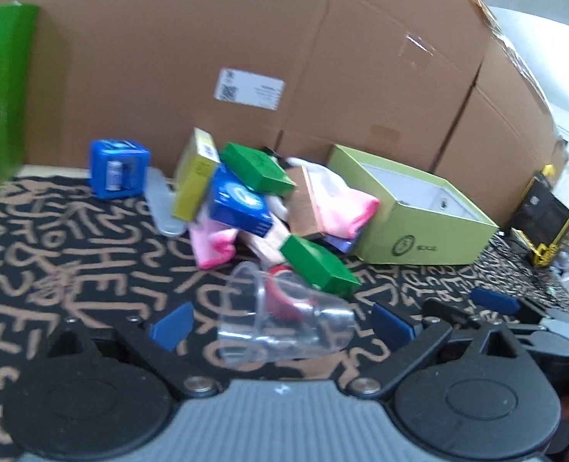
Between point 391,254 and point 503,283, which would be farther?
point 503,283

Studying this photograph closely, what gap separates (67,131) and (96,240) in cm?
17.7

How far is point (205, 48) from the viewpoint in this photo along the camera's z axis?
27.2 centimetres

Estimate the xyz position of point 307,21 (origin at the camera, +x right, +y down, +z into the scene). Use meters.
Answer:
(0.029, -0.259, 0.284)

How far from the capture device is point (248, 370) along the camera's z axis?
0.569 feet

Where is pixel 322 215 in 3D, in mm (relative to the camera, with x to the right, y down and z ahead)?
(43, -18, 325)

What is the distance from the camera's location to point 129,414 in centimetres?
4.3

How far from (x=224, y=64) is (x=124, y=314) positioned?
0.935 ft

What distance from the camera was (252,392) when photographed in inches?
2.28

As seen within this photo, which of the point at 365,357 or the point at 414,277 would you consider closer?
the point at 365,357

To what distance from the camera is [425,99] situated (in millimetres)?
410

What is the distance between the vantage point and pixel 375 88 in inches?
14.67

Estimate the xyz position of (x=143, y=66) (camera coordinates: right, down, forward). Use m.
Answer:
(-0.161, -0.190, 0.260)

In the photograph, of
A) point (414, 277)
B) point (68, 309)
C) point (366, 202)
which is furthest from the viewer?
point (414, 277)

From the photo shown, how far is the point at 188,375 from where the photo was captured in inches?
2.46

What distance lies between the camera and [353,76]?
35.0cm

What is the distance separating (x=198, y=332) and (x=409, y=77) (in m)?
0.45

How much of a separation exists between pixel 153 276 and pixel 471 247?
17.99 inches

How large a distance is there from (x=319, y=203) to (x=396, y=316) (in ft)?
0.76

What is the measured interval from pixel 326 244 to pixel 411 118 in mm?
283

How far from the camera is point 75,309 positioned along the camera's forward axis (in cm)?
15.5

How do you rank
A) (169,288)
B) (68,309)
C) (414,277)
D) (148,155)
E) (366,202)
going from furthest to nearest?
1. (414,277)
2. (366,202)
3. (148,155)
4. (169,288)
5. (68,309)

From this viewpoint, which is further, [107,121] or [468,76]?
[468,76]
